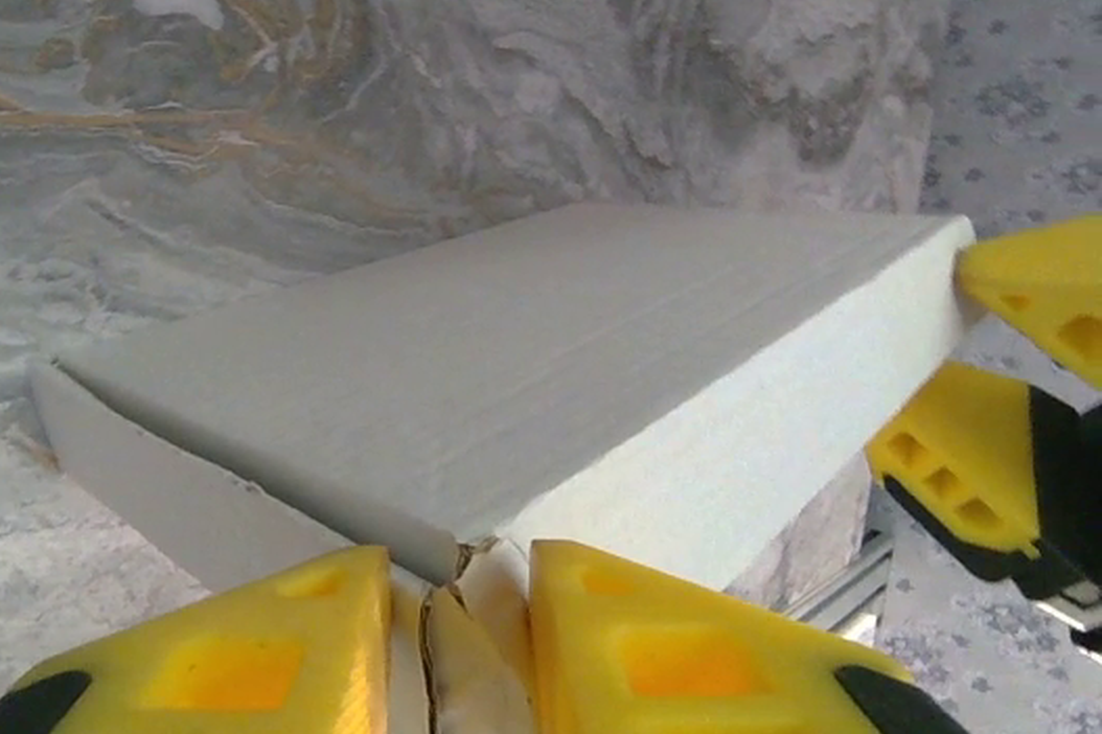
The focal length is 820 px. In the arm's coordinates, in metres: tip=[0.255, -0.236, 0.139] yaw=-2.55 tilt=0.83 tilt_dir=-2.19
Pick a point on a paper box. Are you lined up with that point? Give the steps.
Paper box: at (559, 383)
Spot straight below the gripper: (344, 528)
Offset right in the picture ≈ 0.046 m
Offset up in the picture ≈ 0.009 m
Picture right, in the arm's axes = (cos(yaw), sin(yaw)) = (cos(-2.55), sin(-2.55)) = (-0.830, -0.558)
Picture up, in the arm's axes = (-sin(yaw), cos(yaw)) = (0.558, -0.830)
Move = offset right × picture right + offset up × picture up = 0.046 × (-0.830, -0.558) + 0.009 × (0.558, -0.830) = (-0.033, -0.033) m
Target = tip + move = (0.255, -0.236) + (-0.033, -0.033) = (0.222, -0.269) m
Length of the move = √((-0.033)² + (-0.033)²) = 0.047 m
Lined up (within 0.02 m)? 0.047 ≥ 0.02, so no
